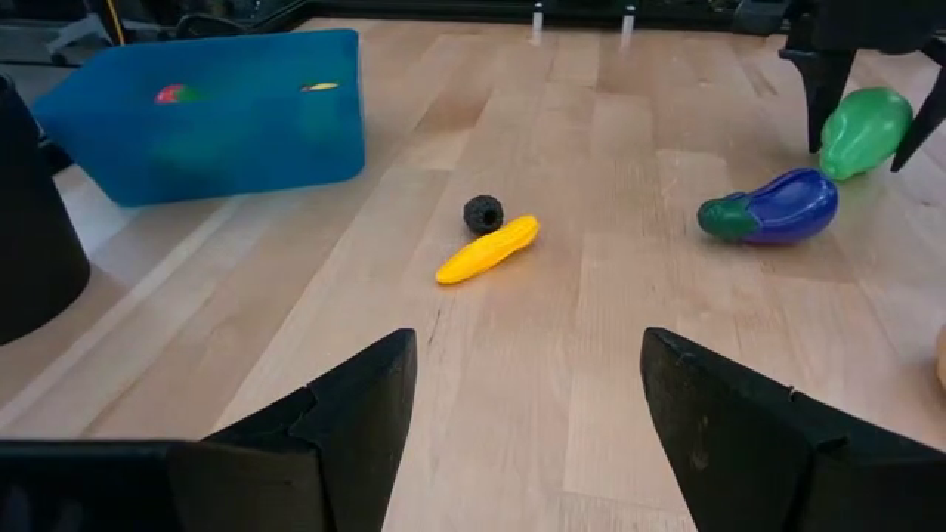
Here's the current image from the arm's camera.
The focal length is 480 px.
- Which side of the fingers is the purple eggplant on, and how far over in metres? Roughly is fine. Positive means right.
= 0.14
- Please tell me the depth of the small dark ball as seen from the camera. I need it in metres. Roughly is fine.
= 0.27
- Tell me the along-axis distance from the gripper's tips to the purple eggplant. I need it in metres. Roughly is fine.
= 0.15
